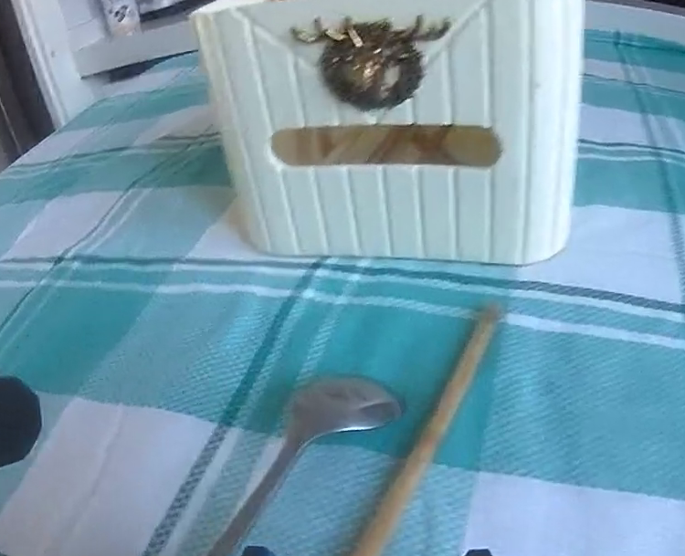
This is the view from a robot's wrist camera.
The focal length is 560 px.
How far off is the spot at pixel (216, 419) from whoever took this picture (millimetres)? 197 mm
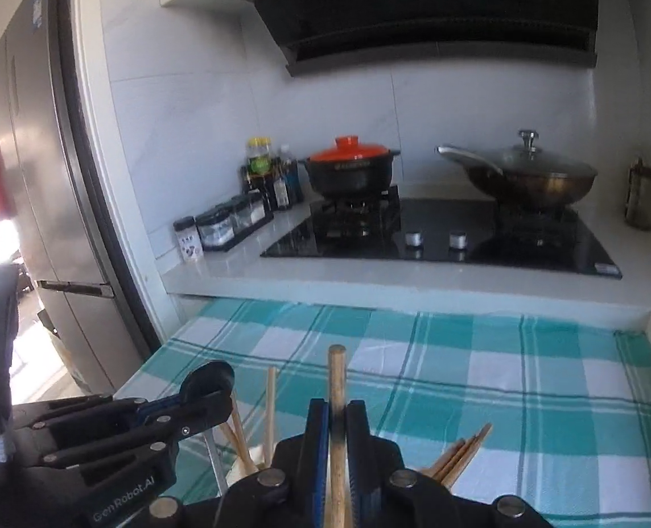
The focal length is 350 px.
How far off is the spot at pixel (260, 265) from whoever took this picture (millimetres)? 741 mm
